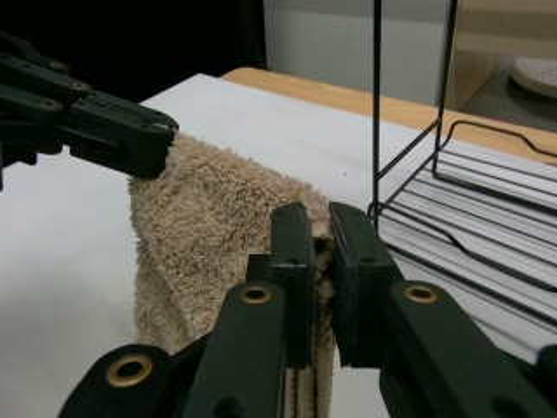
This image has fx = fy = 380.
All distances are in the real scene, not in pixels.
Based on this photo, what's the distance between the point at (220, 208) and the point at (308, 319)? Roughly 7.5 cm in a straight line.
Based on this photo, what's the distance between the point at (166, 128) and the point at (314, 350)? Roughly 11.6 cm in a straight line.
Based on this photo, what's the distance between the point at (469, 103) and the point at (399, 80)? Roughly 38.1 cm in a straight line.
Can you tell how far the point at (220, 208) is from the camera? Maybe 14.3 cm.
How far away does the point at (308, 319) sit from the point where this was shot? It's about 7.7 cm away.
